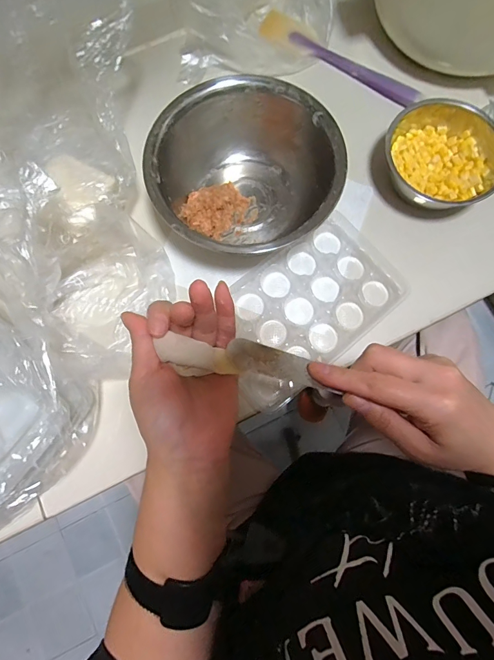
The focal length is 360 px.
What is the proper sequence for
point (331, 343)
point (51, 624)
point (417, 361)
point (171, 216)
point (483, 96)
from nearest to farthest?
point (417, 361) → point (171, 216) → point (331, 343) → point (483, 96) → point (51, 624)

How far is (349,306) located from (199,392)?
0.25 m

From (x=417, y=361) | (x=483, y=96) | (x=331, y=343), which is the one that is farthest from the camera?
(x=483, y=96)

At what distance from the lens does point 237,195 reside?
45.8 cm

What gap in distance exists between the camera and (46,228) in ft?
1.15

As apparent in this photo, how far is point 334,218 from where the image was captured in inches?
17.55

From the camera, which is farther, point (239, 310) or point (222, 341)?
point (239, 310)

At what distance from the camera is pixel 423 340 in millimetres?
526

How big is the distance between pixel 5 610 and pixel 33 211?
1271 millimetres

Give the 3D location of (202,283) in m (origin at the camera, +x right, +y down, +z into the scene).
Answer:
(-0.026, -0.027, 0.212)

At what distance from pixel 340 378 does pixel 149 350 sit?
0.13m

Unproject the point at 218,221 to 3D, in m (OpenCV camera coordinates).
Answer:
(-0.035, -0.135, 0.450)

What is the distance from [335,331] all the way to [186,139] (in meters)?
0.29

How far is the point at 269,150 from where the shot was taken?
463mm

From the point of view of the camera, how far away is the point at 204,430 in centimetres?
24.0

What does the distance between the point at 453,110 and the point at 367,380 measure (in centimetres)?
41.1

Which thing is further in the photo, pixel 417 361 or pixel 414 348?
pixel 414 348

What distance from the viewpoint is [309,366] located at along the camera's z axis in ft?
0.83

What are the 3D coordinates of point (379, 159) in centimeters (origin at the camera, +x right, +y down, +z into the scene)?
(17.0, -21.8, 46.1)

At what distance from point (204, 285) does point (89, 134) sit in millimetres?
352

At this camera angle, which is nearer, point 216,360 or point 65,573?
point 216,360

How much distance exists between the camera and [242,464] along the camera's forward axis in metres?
0.51

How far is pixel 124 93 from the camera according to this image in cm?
51.0
